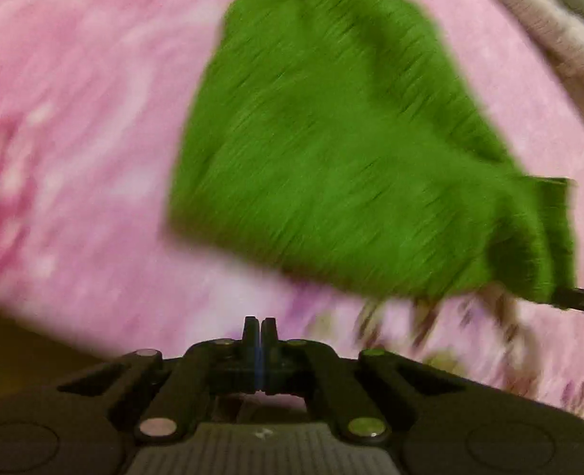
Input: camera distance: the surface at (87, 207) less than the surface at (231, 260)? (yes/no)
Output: Yes.
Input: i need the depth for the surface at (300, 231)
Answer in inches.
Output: Roughly 9.0 in.
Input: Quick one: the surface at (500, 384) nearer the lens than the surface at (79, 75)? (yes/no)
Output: No.
